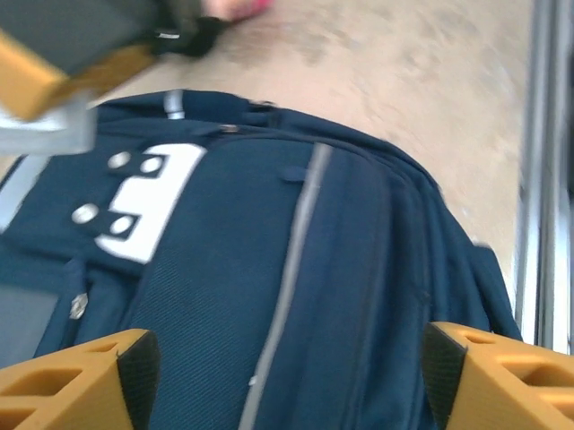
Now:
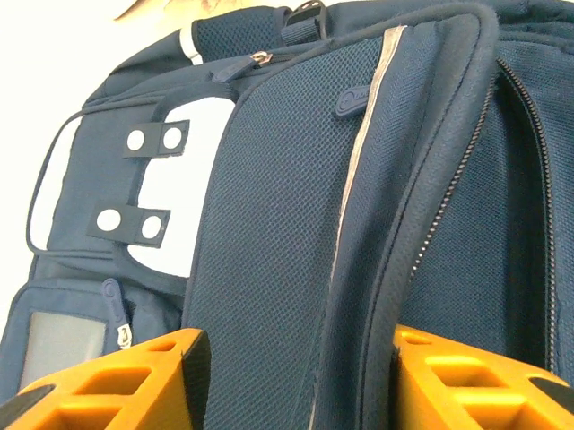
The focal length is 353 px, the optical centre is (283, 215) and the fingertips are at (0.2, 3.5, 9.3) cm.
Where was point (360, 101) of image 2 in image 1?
[299, 176]
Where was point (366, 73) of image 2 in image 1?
[303, 161]
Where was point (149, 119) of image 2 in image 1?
[136, 147]
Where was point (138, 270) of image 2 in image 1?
[102, 256]
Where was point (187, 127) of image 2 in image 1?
[166, 160]
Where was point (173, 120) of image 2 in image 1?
[154, 153]
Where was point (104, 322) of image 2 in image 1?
[58, 293]
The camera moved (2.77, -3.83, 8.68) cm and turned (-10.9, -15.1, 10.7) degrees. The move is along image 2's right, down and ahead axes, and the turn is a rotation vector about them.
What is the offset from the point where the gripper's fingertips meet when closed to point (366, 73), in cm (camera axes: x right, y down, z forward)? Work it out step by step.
Match in image 1: (303, 161)
Lens distortion: too large to triangulate
Estimated depth ≈ 12.5 cm
Right of the camera = (x - centre x) × depth / focal length = (366 - 283) × 12.5 / 353 = 2.9 cm
Down from the camera = (y - centre y) × depth / focal length = (73 - 215) × 12.5 / 353 = -5.0 cm
From the fingertips = (right, down, depth) - fingertips = (2.9, -5.0, 12.5) - (0.2, 3.5, 9.3) = (2.7, -8.5, 3.2) cm
Is that point where the fingertips would close? no
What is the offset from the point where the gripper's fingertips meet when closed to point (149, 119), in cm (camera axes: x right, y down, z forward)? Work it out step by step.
Match in image 1: (136, 147)
Lens distortion: small
Corrected for the turn = (136, 147) rotated by (10.9, 15.1, -10.7) degrees = (216, 102)
Shift in x = 216 - 149 = 67 px
Pixels from centre = 216 - 283 = -67 px
Depth = (focal length × move right - pixels from centre × move ahead) / shift = (353 × 2.77 - (-67) × 8.68) / 67 = (977.81 - (-581.56)) / 67 = 1559.37 / 67 = 23.3 cm
Right of the camera ≈ -9.0 cm
Down from the camera ≈ -6.4 cm
From the fingertips = (right, down, depth) - fingertips = (-9.0, -6.4, 23.3) - (0.2, 3.5, 9.3) = (-9.2, -9.9, 14.0) cm
Is that point where the fingertips would close? no
